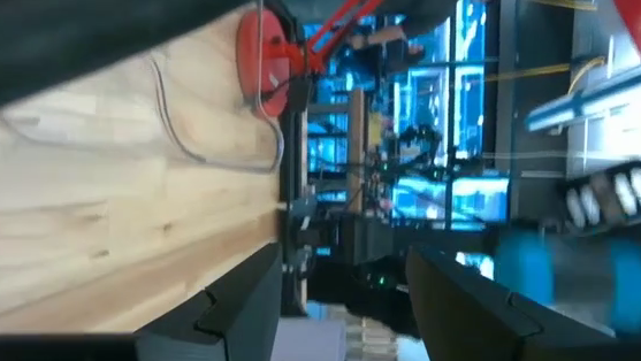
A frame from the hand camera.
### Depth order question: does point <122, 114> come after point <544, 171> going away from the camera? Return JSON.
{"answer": false}

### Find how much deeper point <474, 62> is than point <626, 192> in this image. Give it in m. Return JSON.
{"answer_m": 4.135}

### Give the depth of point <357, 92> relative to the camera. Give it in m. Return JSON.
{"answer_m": 1.967}

